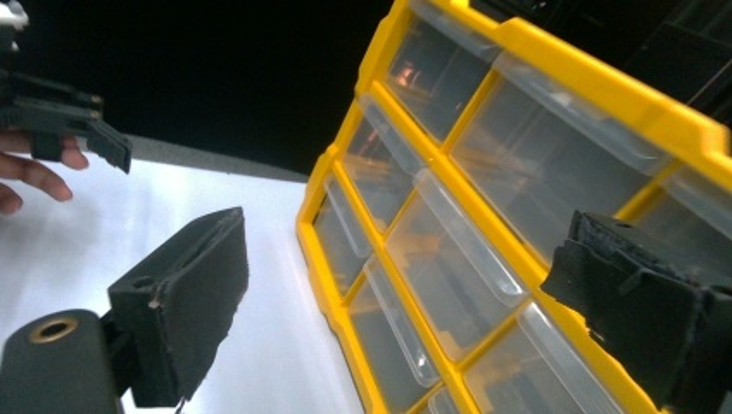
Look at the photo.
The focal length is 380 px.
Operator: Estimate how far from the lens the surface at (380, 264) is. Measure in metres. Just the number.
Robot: 0.328
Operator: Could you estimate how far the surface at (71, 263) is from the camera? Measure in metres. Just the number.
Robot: 0.323
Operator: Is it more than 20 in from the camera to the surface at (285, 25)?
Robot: yes
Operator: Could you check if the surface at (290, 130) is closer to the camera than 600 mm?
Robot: no
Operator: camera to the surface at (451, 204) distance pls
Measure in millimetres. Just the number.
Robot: 261
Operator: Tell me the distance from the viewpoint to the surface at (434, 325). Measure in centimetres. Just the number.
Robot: 27.3
